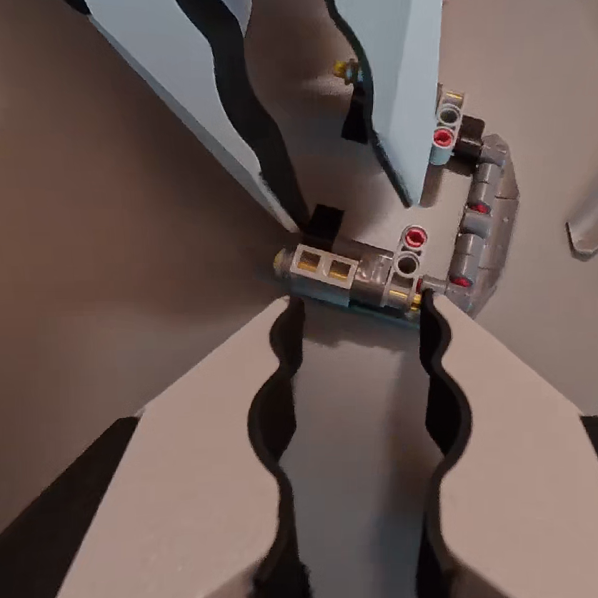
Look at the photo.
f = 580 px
Question: For this photo, is the spot at [516, 549] or the spot at [320, 464] closer to the camera? Return JSON.
Answer: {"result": "spot at [516, 549]"}

Question: At what distance from the camera does the spot at [529, 557] appear, in centimeters? Return JSON.
Answer: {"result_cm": 6.5}

Question: what is distance of the spot at [73, 66] to the camera
Answer in centimeters. Return JSON.
Answer: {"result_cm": 19.2}

Question: Tell me how far into the scene the spot at [121, 296] sits, measured from the camera. Answer in centimeters. Return JSON.
Answer: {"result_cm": 16.4}

